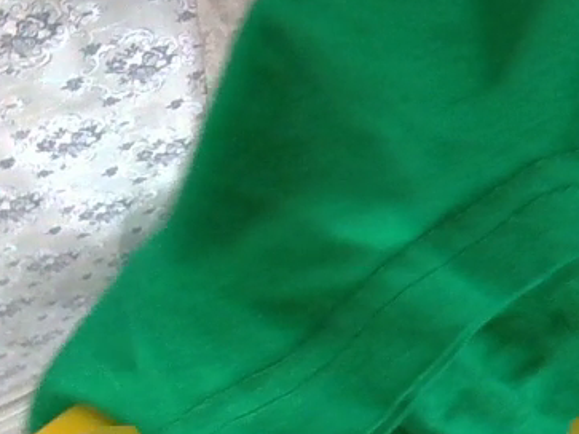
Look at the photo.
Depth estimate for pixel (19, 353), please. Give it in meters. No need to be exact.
0.77 meters.
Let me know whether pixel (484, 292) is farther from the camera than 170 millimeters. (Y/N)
N.
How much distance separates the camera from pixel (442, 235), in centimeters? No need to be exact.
11 centimeters.
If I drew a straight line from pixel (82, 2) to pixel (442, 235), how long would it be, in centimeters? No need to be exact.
33 centimeters.
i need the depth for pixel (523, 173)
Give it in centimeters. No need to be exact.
10 centimeters.
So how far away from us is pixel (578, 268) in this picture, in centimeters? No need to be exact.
11 centimeters.
